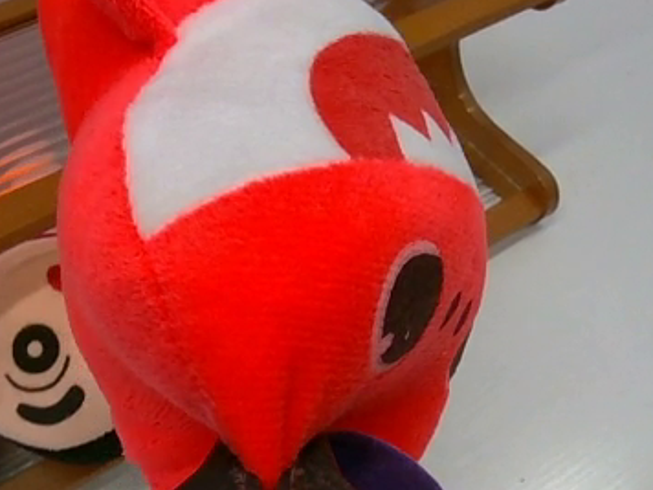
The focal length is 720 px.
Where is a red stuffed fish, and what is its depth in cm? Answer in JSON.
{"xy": [272, 221], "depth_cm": 10.5}
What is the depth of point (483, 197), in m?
0.486
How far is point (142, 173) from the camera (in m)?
0.108
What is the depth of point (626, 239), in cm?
47.7
